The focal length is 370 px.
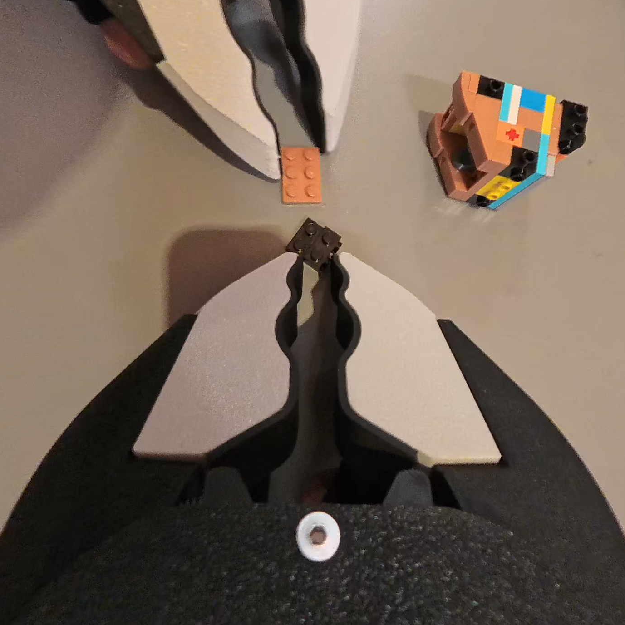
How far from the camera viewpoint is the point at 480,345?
150 mm

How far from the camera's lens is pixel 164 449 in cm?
6.7

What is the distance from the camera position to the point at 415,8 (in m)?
0.163

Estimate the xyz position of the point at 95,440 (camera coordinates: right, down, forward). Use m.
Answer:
(-0.039, 0.022, 0.068)

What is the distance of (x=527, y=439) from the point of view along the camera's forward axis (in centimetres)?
6.9

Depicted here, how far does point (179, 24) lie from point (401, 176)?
3.86 inches

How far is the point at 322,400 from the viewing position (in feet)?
0.470

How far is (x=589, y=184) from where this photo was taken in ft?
0.525

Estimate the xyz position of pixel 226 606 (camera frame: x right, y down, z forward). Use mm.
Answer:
(-10, 34, 47)

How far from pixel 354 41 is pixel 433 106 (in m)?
0.057

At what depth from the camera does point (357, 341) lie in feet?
0.291

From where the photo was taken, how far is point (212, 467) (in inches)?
2.61

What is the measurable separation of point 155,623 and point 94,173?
152 millimetres

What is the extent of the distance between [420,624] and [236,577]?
2.3cm

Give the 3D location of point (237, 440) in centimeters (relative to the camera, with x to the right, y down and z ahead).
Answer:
(-1.3, 2.2, 6.8)

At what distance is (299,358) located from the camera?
0.144m
